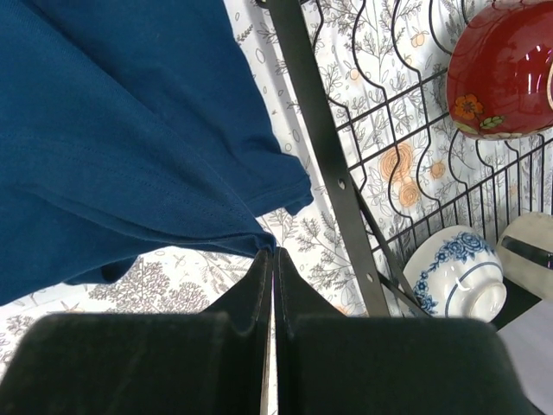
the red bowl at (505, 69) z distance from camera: 25.0 centimetres
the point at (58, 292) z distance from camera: 25.3 centimetres
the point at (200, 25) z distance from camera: 22.3 centimetres
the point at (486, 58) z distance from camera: 25.9 centimetres
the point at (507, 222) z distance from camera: 39.0 centimetres
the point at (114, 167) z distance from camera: 19.8 centimetres
